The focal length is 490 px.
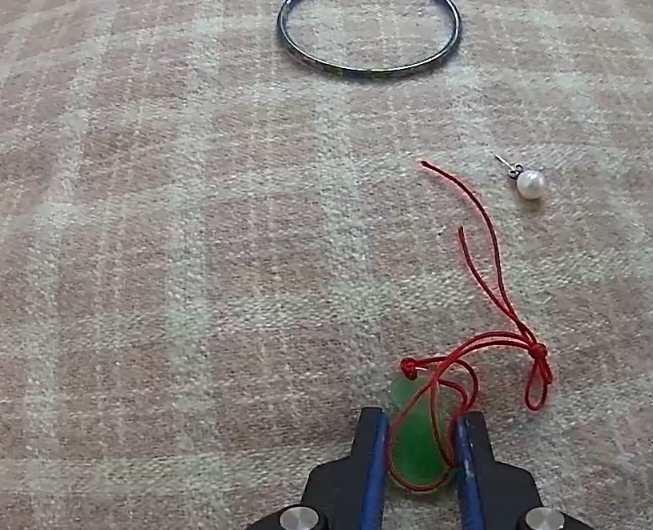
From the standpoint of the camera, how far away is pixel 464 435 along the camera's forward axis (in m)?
0.104

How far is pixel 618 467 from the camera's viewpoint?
0.108m

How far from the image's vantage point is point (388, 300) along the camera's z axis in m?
0.129

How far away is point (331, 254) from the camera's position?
135 millimetres

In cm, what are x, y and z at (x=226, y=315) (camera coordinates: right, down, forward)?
(-2.7, 1.3, 12.9)

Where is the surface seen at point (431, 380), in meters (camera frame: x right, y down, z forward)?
(0.026, 0.029, 0.119)

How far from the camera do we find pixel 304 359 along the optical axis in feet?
0.406

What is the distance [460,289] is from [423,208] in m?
0.026

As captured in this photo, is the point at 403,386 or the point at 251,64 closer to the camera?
the point at 403,386

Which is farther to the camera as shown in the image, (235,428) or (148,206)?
(148,206)

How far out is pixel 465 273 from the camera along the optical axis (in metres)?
0.132

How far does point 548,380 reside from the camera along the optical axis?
0.118 metres

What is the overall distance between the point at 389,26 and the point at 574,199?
96mm

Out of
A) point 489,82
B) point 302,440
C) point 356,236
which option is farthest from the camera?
point 489,82

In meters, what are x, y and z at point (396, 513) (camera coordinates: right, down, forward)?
(0.015, 0.060, 0.108)

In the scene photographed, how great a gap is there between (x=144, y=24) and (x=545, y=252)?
0.177 meters

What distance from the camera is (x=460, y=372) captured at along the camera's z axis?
121 millimetres

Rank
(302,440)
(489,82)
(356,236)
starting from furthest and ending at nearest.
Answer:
(489,82), (356,236), (302,440)

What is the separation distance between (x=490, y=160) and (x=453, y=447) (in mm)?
88

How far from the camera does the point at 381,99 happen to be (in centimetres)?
15.9

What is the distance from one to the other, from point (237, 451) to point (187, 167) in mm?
85

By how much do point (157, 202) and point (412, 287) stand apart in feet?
0.262
